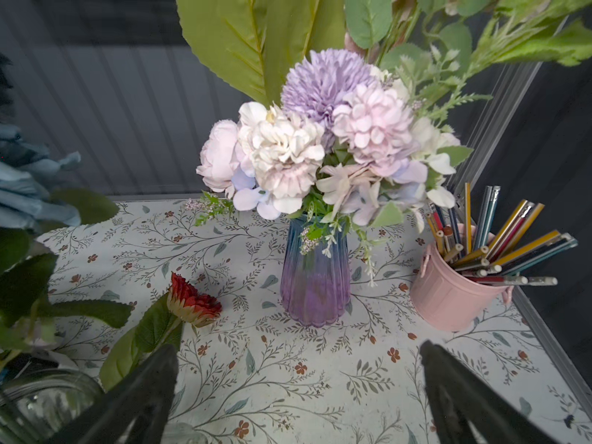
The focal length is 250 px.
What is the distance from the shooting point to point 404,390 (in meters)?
0.315

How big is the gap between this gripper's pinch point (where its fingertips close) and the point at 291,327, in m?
0.293

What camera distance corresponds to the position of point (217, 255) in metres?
0.462

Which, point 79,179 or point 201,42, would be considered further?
point 79,179

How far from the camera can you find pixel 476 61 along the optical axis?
0.151 m

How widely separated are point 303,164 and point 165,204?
0.506 meters

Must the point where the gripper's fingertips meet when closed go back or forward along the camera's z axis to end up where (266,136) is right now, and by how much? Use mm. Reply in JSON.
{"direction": "forward", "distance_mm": 40}

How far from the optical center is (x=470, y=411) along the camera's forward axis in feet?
0.241

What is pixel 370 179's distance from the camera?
0.479ft

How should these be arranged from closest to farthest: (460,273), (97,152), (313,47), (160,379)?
(160,379), (313,47), (460,273), (97,152)

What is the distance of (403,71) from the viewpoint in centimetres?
14.7

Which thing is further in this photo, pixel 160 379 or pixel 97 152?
pixel 97 152

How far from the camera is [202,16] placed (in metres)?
0.167

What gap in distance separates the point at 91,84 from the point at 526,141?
774 millimetres

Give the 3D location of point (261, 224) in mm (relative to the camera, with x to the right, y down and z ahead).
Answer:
(-71, 5, 510)

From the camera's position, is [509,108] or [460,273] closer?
[460,273]

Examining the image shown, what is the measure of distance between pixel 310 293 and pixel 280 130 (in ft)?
0.754

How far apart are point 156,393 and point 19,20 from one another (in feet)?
1.930

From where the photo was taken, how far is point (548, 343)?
1.150 ft

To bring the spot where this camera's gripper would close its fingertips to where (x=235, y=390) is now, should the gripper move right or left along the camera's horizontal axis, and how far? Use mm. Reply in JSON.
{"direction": "left", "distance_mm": 77}

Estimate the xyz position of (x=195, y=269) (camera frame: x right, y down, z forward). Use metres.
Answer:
(-0.176, 0.078, 0.443)

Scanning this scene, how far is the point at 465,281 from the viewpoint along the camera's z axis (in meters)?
0.287

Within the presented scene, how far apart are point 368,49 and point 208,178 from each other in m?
0.166

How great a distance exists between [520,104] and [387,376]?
0.493 m

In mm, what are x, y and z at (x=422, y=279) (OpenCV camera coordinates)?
(180, 77, 352)

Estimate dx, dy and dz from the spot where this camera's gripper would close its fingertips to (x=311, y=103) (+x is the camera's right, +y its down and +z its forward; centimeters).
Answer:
(0.8, -11.4, 5.0)

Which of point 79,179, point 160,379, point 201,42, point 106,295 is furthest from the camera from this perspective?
point 79,179
